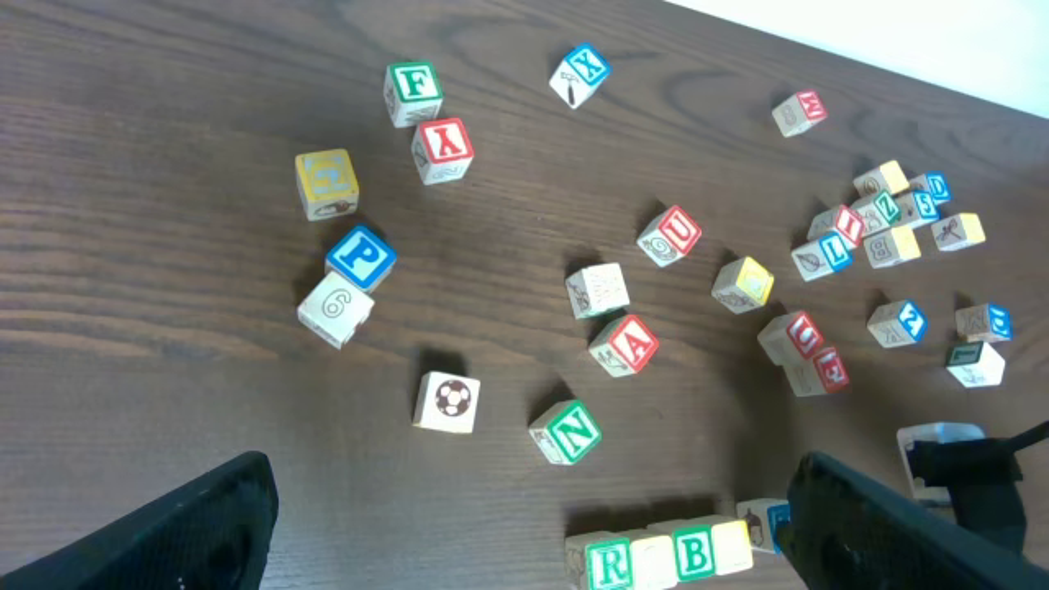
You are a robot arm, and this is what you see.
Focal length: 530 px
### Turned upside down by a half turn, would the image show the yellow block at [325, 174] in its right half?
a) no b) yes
b

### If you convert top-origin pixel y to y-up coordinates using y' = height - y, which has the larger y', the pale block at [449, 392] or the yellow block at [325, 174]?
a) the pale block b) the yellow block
b

